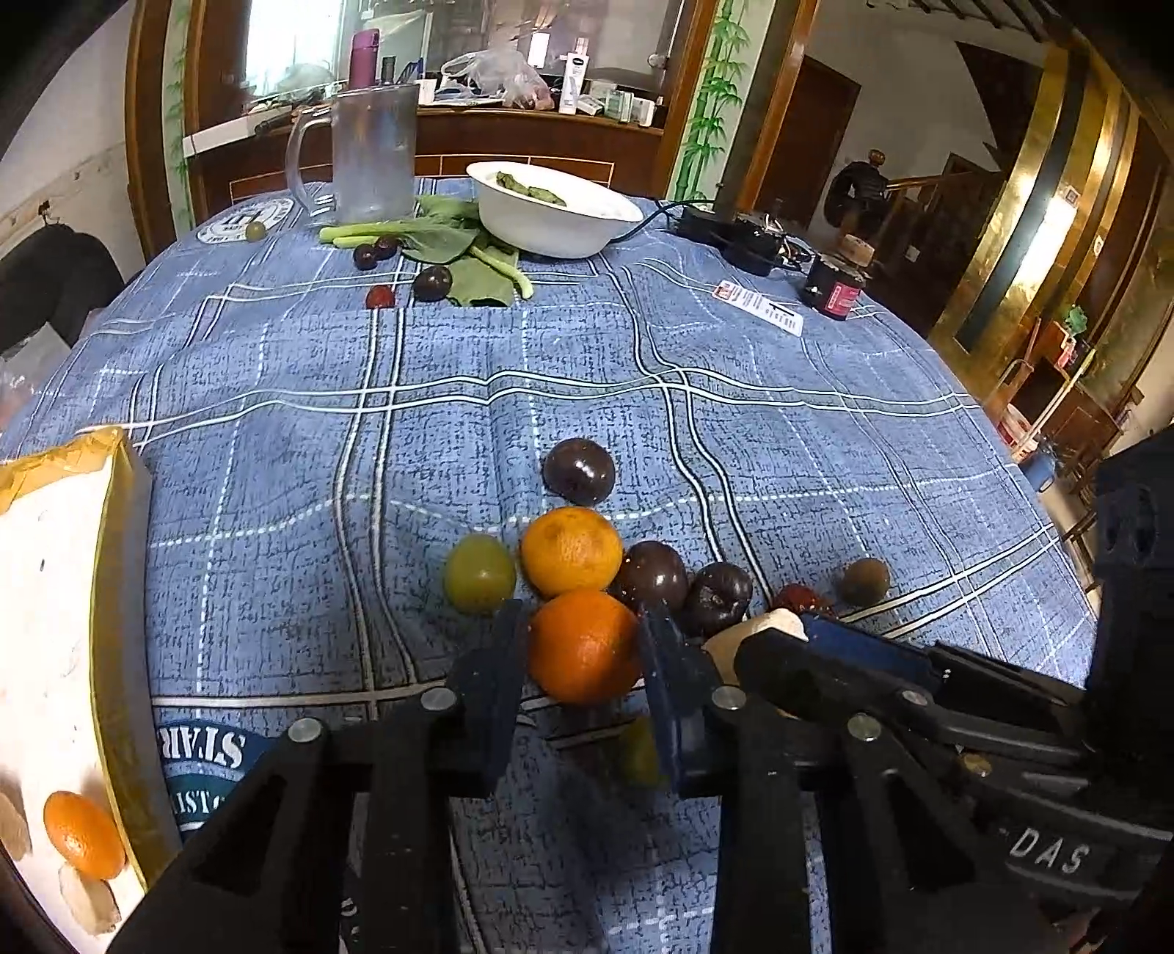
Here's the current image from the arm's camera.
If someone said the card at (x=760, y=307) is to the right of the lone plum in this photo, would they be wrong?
no
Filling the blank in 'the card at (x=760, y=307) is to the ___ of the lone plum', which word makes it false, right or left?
left
